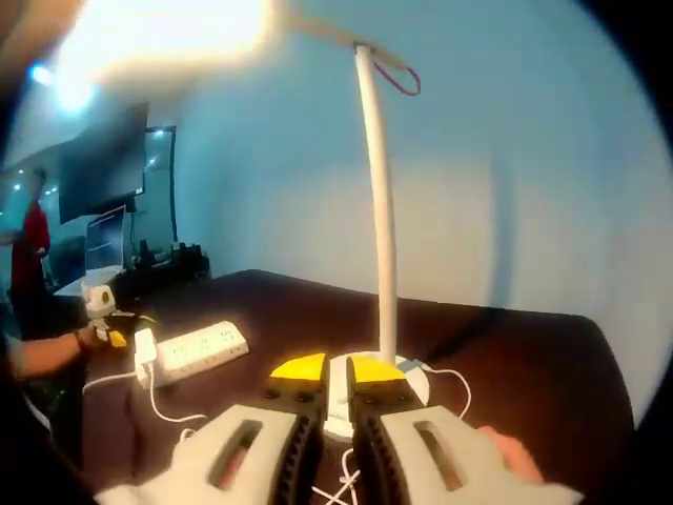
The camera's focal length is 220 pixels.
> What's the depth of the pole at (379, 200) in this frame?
Approx. 0.192 m
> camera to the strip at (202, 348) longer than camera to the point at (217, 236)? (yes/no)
No
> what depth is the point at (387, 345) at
Approx. 0.220 m
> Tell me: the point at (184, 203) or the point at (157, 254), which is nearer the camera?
The point at (157, 254)
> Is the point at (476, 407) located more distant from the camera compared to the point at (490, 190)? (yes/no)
No
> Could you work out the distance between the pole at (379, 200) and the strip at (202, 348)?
Approx. 0.325 m
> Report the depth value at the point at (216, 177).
Approx. 1.110 m
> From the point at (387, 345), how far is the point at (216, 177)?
Approx. 1.301 m
